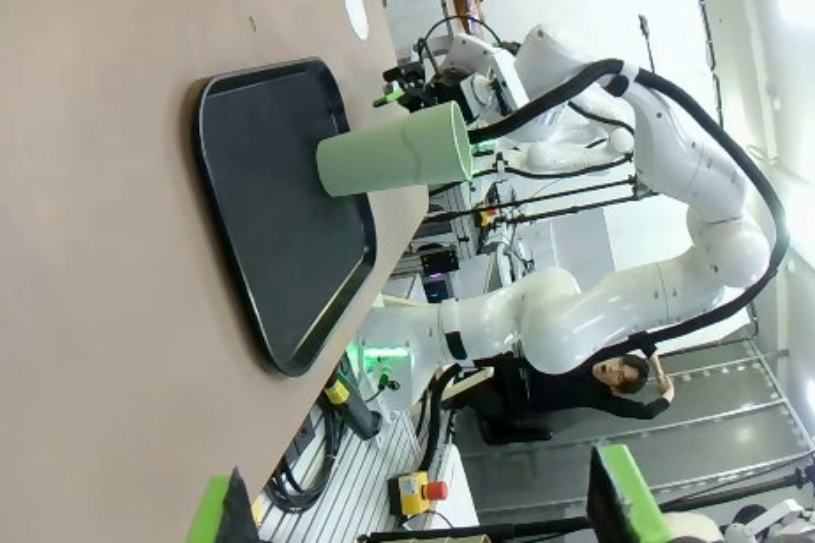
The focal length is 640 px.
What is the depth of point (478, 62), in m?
0.797
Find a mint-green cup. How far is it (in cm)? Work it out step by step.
Location: (422, 147)
Opposite edges: (386, 122), (399, 186)
Apparent size = √((399 − 386)² + (186 − 122)²) = 65 px
Real size ≈ 6.9 cm
Depth = focal length × real size / apparent size = 640 × 6.9 / 65 = 67.9 cm
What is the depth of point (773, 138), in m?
3.738
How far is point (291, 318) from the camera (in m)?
0.565
